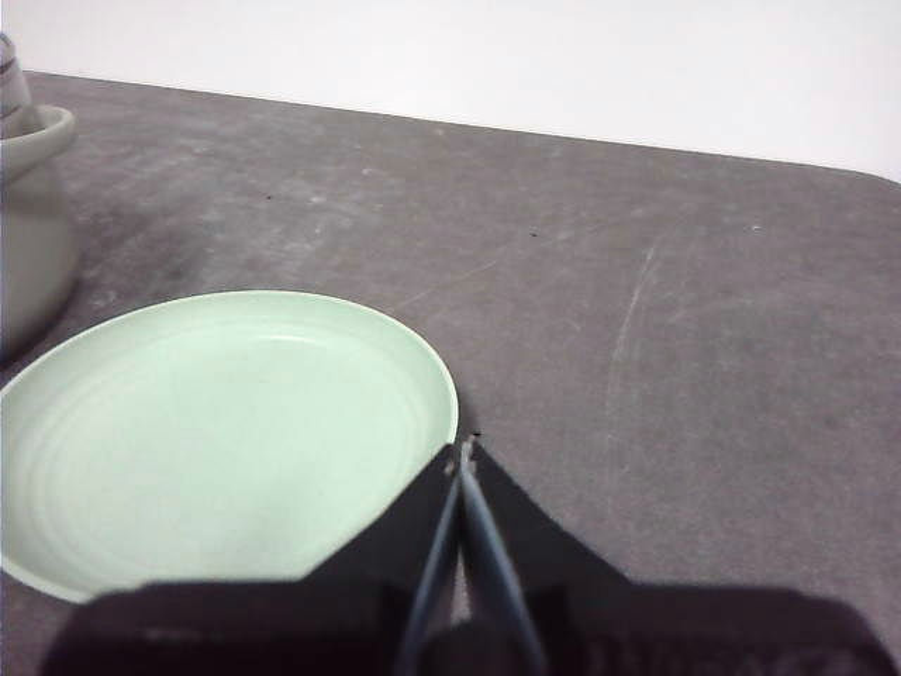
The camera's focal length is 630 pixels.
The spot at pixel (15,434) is 1.6 cm above the table.
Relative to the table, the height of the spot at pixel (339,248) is 0.0 cm.
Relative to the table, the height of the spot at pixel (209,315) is 2.0 cm.
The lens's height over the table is 21.6 cm.
